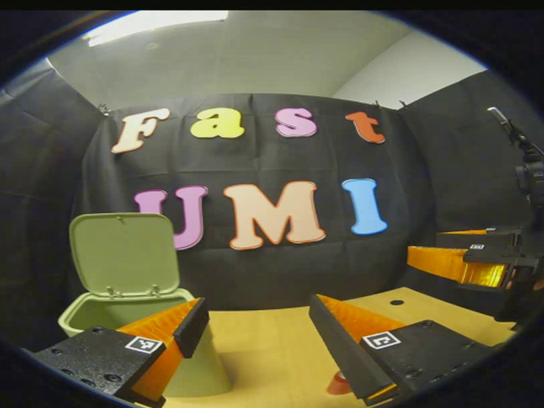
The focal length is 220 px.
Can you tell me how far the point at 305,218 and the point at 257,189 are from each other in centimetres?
21.6

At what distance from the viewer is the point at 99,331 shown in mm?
57

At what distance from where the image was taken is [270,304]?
72.2 cm

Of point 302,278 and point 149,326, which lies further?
point 302,278

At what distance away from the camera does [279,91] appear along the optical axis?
239.8cm

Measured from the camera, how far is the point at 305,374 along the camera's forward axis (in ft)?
1.122

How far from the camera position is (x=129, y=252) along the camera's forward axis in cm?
30.3

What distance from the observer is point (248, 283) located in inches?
28.06

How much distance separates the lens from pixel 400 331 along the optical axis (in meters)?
0.068

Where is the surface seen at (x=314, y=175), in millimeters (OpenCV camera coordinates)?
(173, -135, 841)

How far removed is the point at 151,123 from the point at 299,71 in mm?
1993

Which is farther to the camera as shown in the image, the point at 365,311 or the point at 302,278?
the point at 302,278

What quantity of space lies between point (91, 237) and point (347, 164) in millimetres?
927

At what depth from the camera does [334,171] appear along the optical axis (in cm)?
85.6

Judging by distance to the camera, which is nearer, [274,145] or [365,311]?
[365,311]

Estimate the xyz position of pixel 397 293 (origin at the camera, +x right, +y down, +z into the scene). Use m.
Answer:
(0.564, 0.428, 0.730)

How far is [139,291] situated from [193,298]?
106mm
